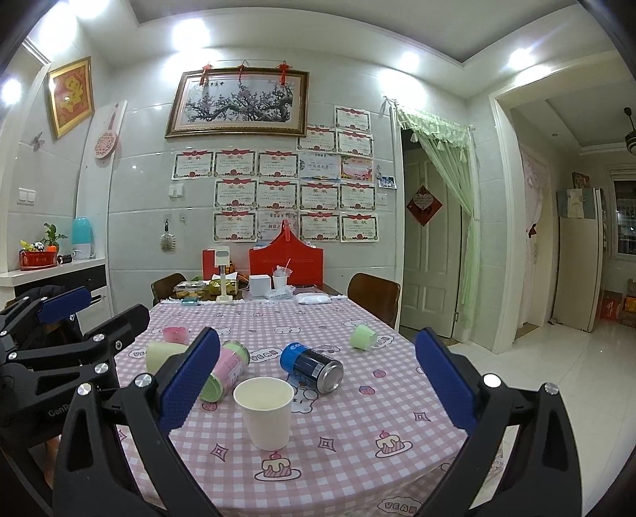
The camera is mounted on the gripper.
Could you check if the surface at (336,168) is closer to the camera than 400 cm? Return a boolean.
=> true
The surface at (336,168) is how far from the surface at (231,339) (cm)? Digits only.
=> 134.4
Relative to the camera, is the surface at (231,339) nearer than the surface at (452,99)? Return a boolean.
=> true
